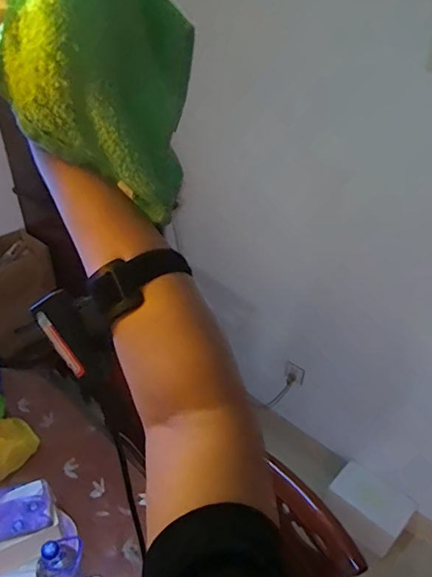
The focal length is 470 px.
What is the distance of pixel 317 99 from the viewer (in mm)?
1656

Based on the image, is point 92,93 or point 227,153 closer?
point 92,93

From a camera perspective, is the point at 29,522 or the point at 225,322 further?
the point at 225,322

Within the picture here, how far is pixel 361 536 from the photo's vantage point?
1.820m

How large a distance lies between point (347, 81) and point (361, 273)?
26.21 inches

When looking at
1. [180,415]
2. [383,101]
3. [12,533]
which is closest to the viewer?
[180,415]

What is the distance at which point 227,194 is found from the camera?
6.264 feet

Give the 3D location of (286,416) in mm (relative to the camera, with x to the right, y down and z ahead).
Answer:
(301, 545, 1969)

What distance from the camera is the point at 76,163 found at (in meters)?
0.320

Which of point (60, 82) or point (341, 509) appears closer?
point (60, 82)

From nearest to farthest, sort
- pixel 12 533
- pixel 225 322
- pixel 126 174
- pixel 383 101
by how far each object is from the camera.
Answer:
pixel 126 174
pixel 12 533
pixel 383 101
pixel 225 322

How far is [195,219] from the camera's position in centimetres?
197.8

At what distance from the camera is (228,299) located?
6.767 ft

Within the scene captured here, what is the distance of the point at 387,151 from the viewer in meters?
1.653

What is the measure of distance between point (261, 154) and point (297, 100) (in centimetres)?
22.5

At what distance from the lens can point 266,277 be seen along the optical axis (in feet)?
6.520

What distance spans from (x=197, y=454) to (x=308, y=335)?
1.749 metres

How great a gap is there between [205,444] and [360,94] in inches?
62.34

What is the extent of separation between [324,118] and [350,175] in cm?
21.9

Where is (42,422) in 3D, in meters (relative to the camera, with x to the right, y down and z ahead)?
(-0.534, 0.415, 1.399)

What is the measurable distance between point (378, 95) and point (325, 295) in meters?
0.725

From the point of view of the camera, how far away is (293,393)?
196.5cm

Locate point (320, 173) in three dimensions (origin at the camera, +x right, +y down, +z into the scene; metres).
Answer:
(0.382, -0.416, 1.775)
